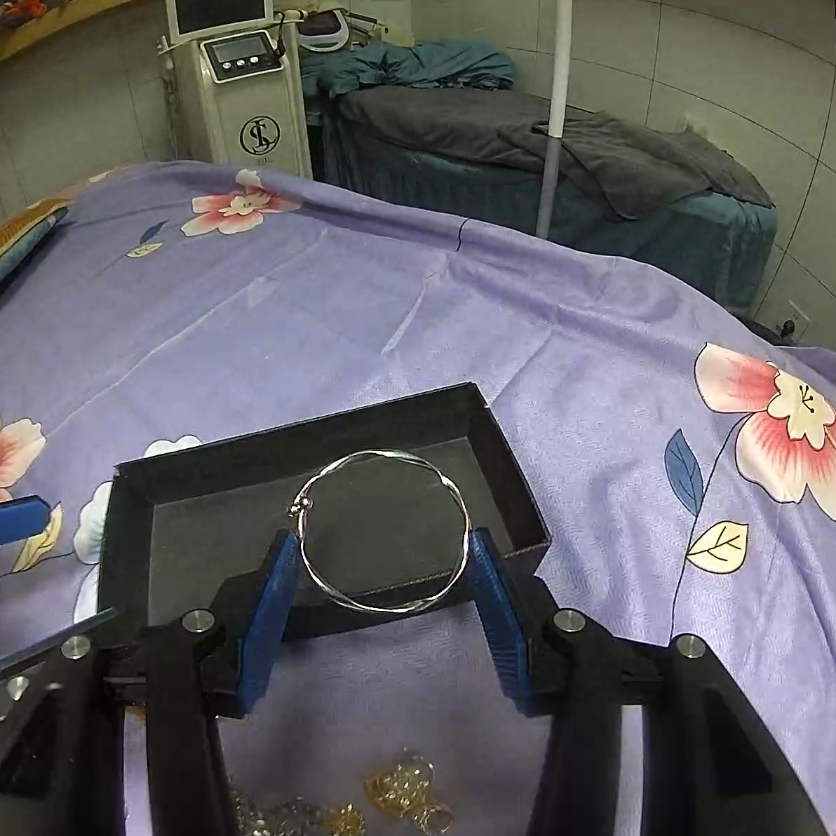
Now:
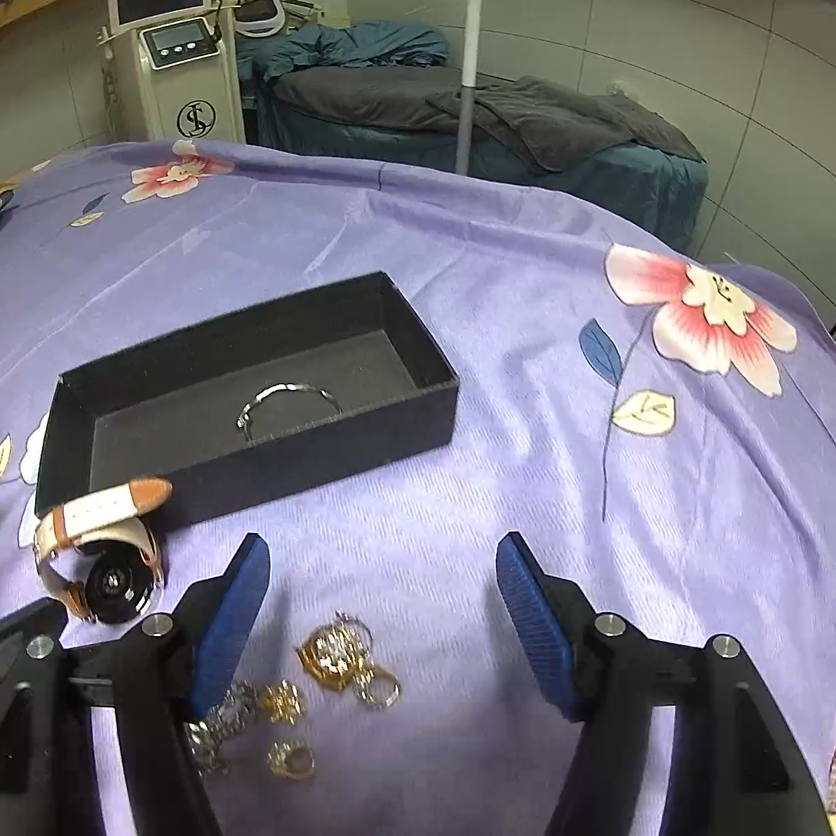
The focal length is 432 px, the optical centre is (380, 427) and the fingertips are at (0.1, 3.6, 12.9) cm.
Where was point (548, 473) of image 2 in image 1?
[622, 620]
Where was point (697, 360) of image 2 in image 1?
[775, 485]
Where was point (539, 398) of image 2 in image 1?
[622, 534]
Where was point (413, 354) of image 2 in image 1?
[498, 478]
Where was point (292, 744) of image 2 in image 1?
out of view
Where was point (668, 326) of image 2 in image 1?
[752, 441]
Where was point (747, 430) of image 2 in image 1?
[810, 566]
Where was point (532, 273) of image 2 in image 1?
[620, 367]
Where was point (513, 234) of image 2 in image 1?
[604, 324]
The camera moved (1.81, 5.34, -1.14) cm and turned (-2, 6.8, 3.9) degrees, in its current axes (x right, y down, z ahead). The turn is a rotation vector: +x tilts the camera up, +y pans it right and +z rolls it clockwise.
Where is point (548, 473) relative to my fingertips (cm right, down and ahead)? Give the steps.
In image 1: (622, 620)
Lens distortion: too large to triangulate
Estimated depth ≈ 17.7 cm
Right of the camera ≈ 7.3 cm
Down from the camera ≈ 2.0 cm
Offset = (right, down, depth) - fingertips = (7.3, 2.0, 17.7) - (0.1, 3.6, 12.9) = (7.2, -1.6, 4.8) cm
Between the fingers? no
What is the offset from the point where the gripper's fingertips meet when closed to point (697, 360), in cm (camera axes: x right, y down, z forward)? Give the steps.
In image 1: (775, 485)
Lens distortion: too large to triangulate
Estimated depth ≈ 21.1 cm
Right of the camera ≈ 19.5 cm
Down from the camera ≈ -4.1 cm
Offset = (right, down, depth) - fingertips = (19.5, -4.1, 21.1) - (0.1, 3.6, 12.9) = (19.4, -7.7, 8.2) cm
Between the fingers? no
